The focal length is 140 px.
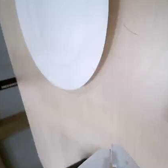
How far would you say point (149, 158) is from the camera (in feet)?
0.447

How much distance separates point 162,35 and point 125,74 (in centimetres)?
4.0

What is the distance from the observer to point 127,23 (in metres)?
0.120

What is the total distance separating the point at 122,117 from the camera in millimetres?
145

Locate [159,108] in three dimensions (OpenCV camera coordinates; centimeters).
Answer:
(6.3, 2.1, 11.9)

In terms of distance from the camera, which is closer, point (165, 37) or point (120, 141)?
point (165, 37)

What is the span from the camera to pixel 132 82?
129 mm

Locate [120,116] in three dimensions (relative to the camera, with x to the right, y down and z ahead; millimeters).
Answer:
(39, 35, 146)

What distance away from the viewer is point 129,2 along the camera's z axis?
0.115m

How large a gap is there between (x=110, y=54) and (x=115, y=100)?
46 mm

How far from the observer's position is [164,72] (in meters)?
0.111

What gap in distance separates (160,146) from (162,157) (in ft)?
0.040

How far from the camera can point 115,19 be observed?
0.409 ft

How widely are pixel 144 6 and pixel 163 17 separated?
1.6 centimetres

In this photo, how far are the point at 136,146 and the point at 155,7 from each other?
0.124 meters

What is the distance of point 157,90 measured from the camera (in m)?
0.117

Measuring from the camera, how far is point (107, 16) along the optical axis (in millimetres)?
117

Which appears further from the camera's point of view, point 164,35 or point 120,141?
point 120,141

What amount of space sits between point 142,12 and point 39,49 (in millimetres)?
144

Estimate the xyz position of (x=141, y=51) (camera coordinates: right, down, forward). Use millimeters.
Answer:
(46, -26, 118)
